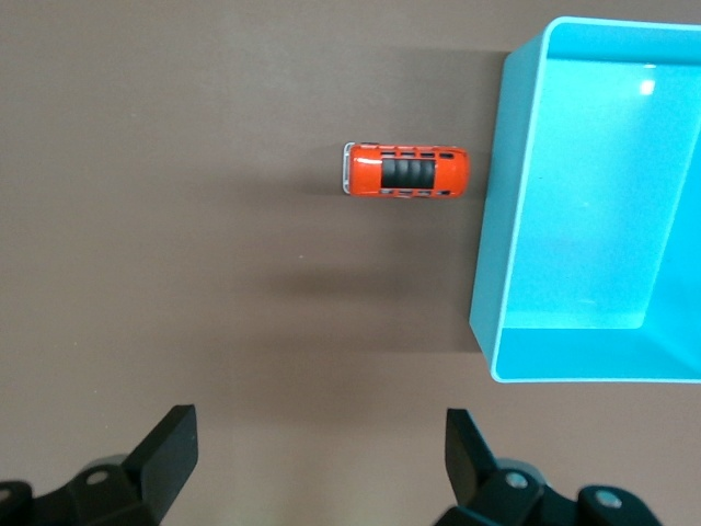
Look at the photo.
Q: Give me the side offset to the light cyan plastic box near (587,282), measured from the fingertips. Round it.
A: The lateral shift required before the jaws line up with the light cyan plastic box is 29 centimeters to the right.
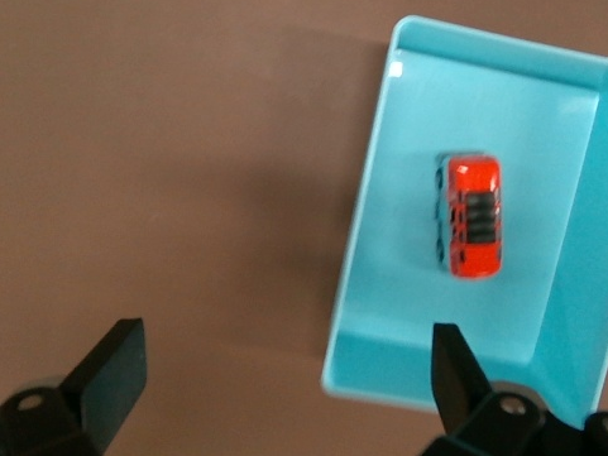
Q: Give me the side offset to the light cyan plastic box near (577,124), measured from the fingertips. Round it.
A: The lateral shift required before the jaws line up with the light cyan plastic box is 27 centimeters to the right.
